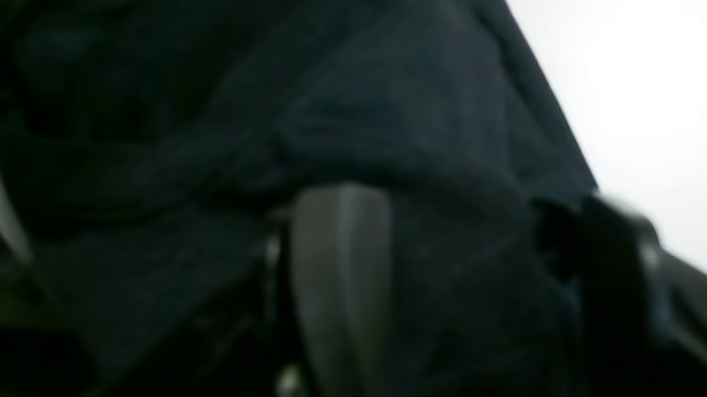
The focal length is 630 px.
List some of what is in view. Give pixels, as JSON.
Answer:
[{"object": "t-shirt", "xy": [262, 101]}]

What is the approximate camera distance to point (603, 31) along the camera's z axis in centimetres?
20.7

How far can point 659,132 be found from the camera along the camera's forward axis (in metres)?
0.189

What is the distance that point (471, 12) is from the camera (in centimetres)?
22.0

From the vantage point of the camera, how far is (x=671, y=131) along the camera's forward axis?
18.8 cm

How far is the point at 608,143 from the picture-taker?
19.3cm

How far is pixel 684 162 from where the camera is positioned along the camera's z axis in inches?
7.24

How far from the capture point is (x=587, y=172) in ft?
0.634
